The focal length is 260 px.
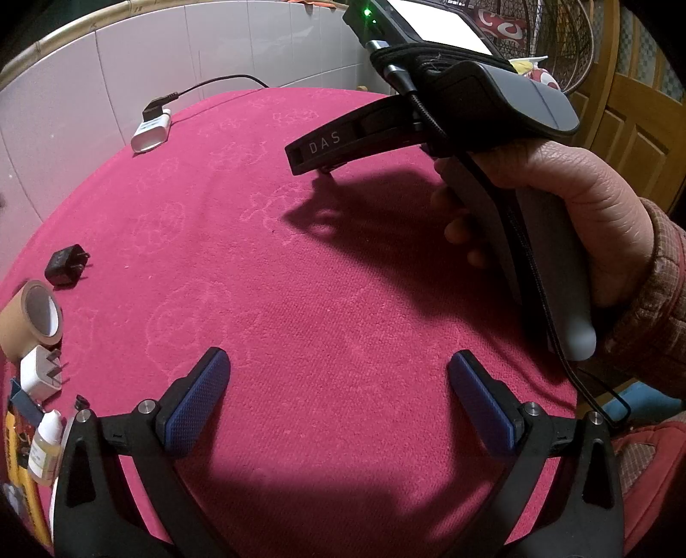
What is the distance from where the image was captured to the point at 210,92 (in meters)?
0.41

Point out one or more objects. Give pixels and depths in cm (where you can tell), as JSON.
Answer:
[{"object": "white plug adapter", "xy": [41, 374]}, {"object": "black plug adapter", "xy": [65, 265]}, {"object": "small dropper bottle", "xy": [45, 447]}, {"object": "pink tablecloth", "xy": [300, 279], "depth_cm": 14.0}]

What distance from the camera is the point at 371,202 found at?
178 mm

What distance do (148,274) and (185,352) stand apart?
2.69 inches

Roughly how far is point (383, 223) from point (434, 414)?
0.12m

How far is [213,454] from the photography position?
8.6cm

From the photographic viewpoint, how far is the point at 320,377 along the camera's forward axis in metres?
0.11

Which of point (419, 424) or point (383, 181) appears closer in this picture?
point (419, 424)

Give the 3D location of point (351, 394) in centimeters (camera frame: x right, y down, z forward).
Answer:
(0.5, 4.8, 10.5)

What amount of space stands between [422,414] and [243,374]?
0.266ft

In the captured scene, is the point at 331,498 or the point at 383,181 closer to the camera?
the point at 331,498

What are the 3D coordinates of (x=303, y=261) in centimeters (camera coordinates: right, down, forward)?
(-2.0, -1.1, 14.7)

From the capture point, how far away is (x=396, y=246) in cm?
15.4

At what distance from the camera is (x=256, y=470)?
84 millimetres

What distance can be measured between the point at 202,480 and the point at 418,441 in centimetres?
9.5

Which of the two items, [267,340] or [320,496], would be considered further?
[267,340]

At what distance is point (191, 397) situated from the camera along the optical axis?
0.07 meters

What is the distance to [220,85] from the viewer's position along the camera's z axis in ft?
1.39
